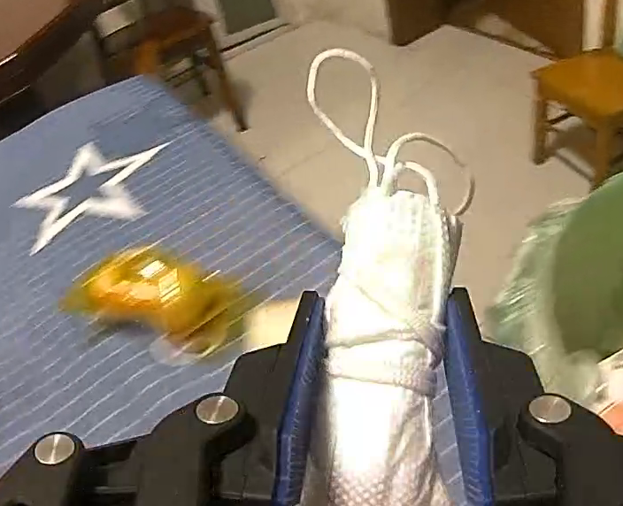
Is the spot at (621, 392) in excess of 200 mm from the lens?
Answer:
Yes
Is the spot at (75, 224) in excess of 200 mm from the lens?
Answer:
Yes
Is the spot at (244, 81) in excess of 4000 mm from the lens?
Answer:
No
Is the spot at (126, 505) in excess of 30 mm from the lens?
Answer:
Yes
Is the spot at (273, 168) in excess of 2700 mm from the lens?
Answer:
No
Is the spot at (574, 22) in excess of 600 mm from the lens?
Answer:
Yes
